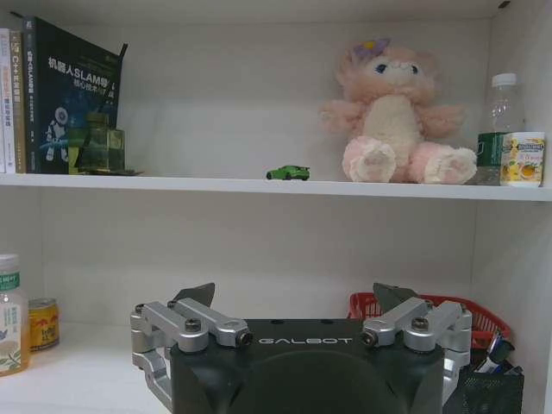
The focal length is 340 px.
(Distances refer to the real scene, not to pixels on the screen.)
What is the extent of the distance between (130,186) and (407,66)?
49.2 centimetres

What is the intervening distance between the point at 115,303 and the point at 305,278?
1.463 feet

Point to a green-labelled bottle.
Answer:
[9, 313]

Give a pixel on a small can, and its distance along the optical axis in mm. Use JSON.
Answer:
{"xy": [40, 323], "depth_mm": 648}

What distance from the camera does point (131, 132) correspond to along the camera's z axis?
74.5 cm

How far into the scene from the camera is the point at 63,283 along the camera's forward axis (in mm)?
793

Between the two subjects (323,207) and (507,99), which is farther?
(323,207)

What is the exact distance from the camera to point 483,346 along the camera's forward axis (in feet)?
1.684

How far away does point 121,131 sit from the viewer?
25.30 inches

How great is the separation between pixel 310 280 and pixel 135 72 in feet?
1.932

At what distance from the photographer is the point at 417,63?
59.3 centimetres

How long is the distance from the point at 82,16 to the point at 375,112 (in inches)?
24.37

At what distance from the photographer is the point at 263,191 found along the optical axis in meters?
0.486

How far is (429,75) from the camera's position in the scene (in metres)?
0.609

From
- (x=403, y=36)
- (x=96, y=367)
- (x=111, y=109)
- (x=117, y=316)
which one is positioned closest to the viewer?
(x=96, y=367)

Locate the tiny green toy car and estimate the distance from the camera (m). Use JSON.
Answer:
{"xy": [289, 172], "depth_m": 0.536}

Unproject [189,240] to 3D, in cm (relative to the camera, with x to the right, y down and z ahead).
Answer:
(-19.5, 6.2, 75.3)

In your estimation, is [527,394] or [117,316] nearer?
[527,394]

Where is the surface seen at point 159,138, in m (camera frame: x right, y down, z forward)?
(-0.256, -0.161, 0.739)

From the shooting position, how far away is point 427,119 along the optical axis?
1.934 ft

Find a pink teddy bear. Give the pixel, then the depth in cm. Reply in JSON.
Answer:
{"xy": [396, 116], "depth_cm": 57.0}
